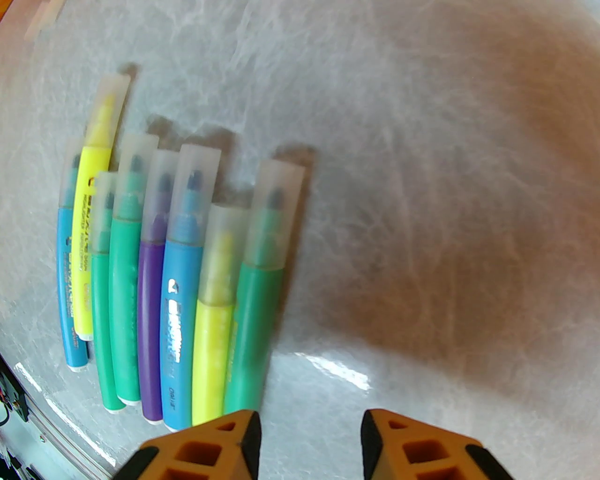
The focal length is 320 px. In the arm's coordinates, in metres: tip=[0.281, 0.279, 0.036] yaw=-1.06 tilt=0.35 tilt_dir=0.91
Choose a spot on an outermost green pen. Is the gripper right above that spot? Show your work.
Outermost green pen: at (255, 328)
Spot straight below the gripper: (319, 367)
Offset right in the picture ≈ -0.022 m
Offset up in the picture ≈ 0.019 m
Picture right, in the arm's axes = (cos(yaw), sin(yaw)) = (cos(-1.06), sin(-1.06)) = (0.489, -0.872)
Picture up, in the arm's axes = (-sin(yaw), cos(yaw)) = (0.872, 0.489)
Move = offset right × picture right + offset up × picture up = -0.022 × (0.489, -0.872) + 0.019 × (0.872, 0.489) = (0.006, 0.028) m
Target = tip + move = (0.281, 0.279) + (0.006, 0.028) = (0.287, 0.307) m
Length of the move = √(0.006² + 0.028²) = 0.029 m
Lined up (within 0.02 m)? 0.029 ≥ 0.02, so no
